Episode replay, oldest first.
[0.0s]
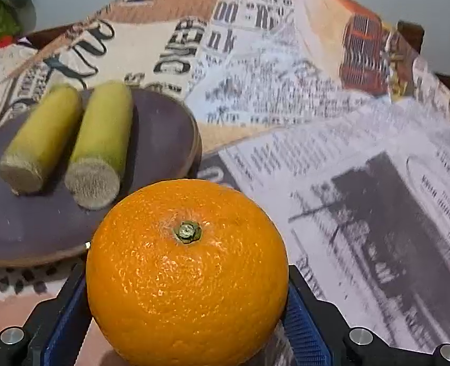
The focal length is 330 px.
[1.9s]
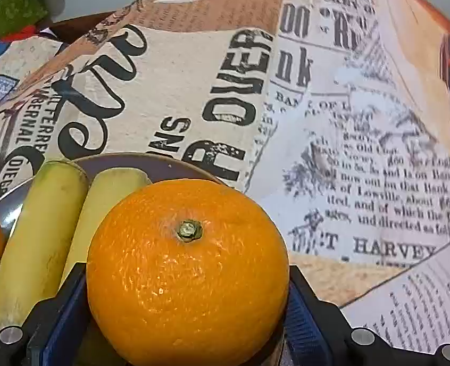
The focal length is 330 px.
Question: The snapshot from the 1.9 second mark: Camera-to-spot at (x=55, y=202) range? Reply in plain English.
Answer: The photo places the spot at (x=55, y=202) at a depth of 6.0 inches.

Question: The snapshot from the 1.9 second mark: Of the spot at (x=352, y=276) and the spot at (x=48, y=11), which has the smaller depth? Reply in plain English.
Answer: Of the spot at (x=352, y=276) and the spot at (x=48, y=11), the one in front from the camera's view is the spot at (x=352, y=276).

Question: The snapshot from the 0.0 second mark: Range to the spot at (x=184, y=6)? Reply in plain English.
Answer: The camera is separated from the spot at (x=184, y=6) by 16.6 inches.

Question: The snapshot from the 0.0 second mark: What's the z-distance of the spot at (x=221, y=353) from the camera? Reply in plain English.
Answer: Seen from the camera, the spot at (x=221, y=353) lies at a depth of 3.3 inches.

